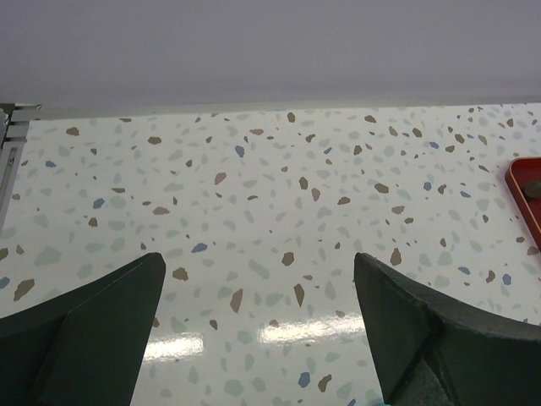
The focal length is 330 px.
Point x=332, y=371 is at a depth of thirty-six centimetres.
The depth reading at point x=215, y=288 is thirty-eight centimetres.
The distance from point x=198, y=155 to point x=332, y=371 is thirty-two centimetres.
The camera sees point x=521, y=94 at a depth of fifty-nine centimetres.
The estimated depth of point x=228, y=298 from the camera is thirty-eight centimetres.
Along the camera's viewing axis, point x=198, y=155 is forty-seven centimetres out.
